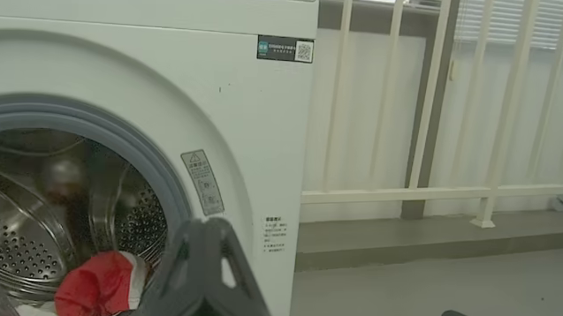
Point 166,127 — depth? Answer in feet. Estimated at 1.5 ft.
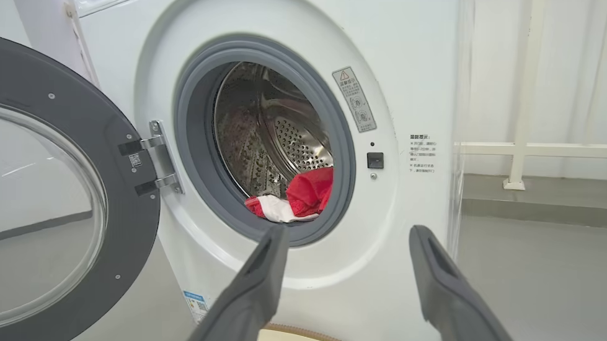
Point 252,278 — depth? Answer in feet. Estimated at 0.3 ft.
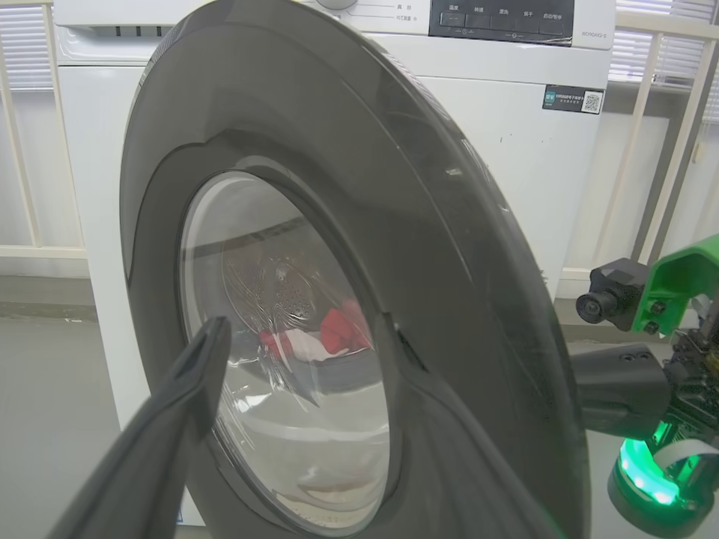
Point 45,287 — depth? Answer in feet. Estimated at 4.3 ft.
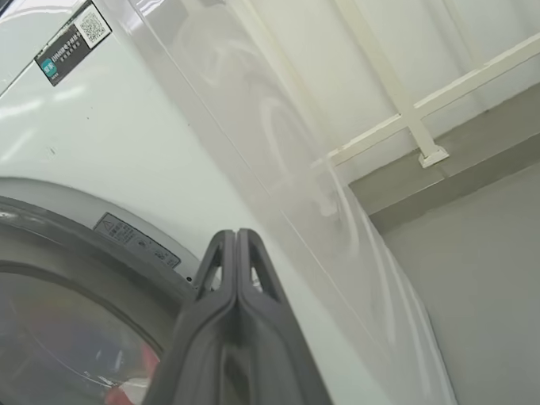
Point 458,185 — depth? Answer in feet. Estimated at 3.6 ft.
